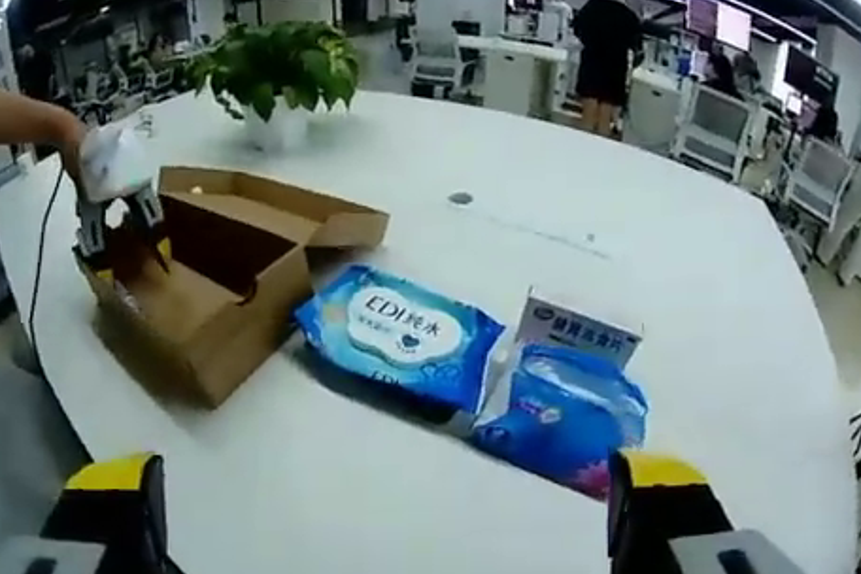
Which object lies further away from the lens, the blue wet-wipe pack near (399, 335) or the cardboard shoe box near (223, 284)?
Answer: The cardboard shoe box.
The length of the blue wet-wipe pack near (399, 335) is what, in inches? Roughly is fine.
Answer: 7 inches.
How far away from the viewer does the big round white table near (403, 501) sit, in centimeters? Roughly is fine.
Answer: 27 centimeters.
